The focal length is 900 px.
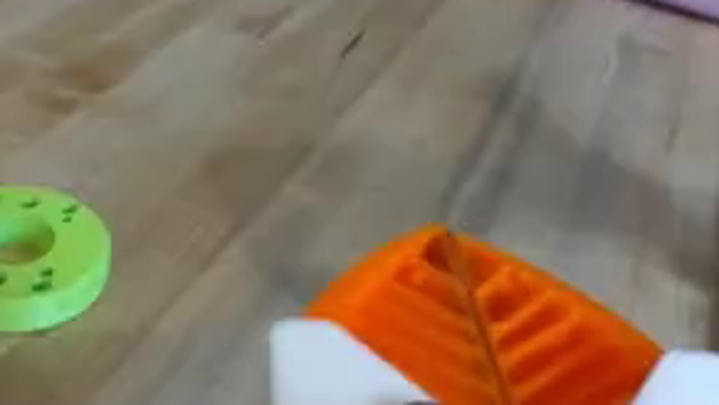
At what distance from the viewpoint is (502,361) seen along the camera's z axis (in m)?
0.14

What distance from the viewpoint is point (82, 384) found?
358 mm

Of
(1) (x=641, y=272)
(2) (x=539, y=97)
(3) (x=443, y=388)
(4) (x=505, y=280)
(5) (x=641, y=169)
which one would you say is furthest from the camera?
(2) (x=539, y=97)

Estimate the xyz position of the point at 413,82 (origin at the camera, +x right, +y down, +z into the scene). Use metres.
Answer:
(0.036, -0.084, 0.644)

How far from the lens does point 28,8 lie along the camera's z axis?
627 mm

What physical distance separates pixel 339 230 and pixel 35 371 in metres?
0.18

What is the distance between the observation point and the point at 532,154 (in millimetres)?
593

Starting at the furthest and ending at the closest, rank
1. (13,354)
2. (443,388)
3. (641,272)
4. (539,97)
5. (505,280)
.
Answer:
(539,97), (641,272), (13,354), (505,280), (443,388)

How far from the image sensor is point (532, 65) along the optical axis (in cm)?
70.4

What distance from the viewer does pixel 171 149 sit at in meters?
0.52

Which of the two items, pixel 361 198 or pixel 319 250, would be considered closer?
pixel 319 250

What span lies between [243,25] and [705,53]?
0.38m

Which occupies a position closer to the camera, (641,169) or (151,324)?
(151,324)

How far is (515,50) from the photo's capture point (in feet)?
2.38

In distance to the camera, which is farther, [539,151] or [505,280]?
[539,151]

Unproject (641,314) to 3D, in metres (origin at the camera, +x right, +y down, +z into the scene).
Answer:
(0.139, 0.057, 0.479)

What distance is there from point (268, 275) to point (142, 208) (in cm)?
7.9

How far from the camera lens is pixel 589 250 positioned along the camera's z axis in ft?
1.69

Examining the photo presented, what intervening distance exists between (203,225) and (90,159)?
3.28 inches

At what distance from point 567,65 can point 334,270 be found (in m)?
0.34

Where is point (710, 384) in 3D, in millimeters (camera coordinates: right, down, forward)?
(48, 26, 135)

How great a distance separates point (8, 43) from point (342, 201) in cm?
26.0

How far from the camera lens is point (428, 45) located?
0.70m
